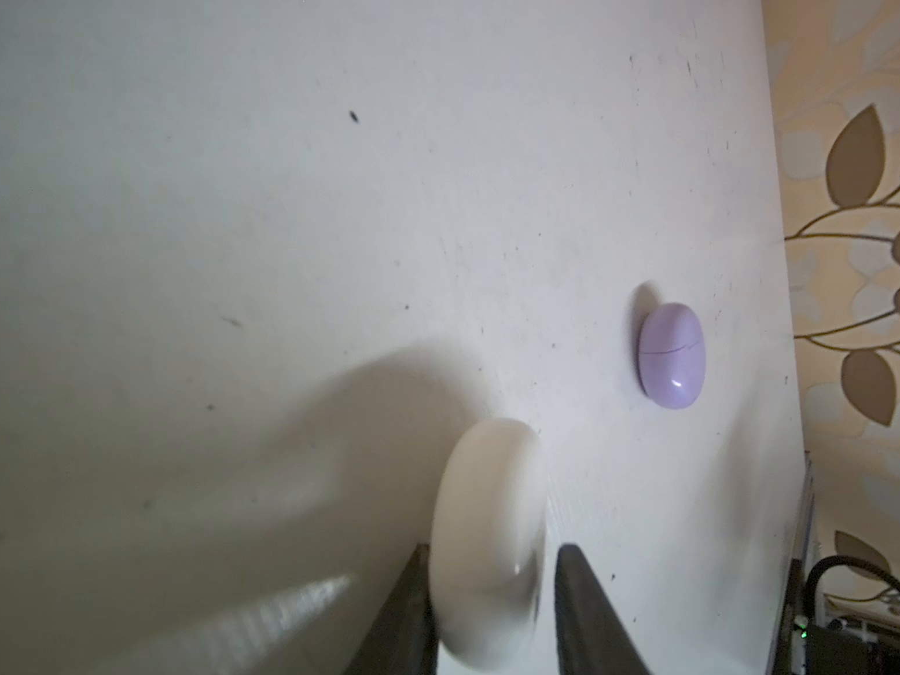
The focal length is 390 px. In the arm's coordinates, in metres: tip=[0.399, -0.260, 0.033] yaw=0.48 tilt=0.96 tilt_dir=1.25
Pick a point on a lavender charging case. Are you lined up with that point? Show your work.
Lavender charging case: pixel (672, 343)
Spot straight below the gripper: (456, 553)
Error right in the picture ≈ 0.106 m
Error up in the picture ≈ 0.062 m
Picture right, in the arm's axes = (cos(yaw), sin(yaw)) = (cos(0.48), sin(0.48)) = (0.887, 0.462)
Picture up, in the arm's axes = (-sin(yaw), cos(yaw)) = (-0.462, 0.887)
Move = error right · picture right + error up · picture up = 0.106 · (0.887, 0.462) + 0.062 · (-0.462, 0.887) = (0.065, 0.104) m
Target = tip + move = (0.399, -0.260) + (0.065, 0.104) = (0.464, -0.156) m
Length of the move = √(0.065² + 0.104²) = 0.123 m
Lined up (within 0.02 m)? 0.123 ≥ 0.02, so no
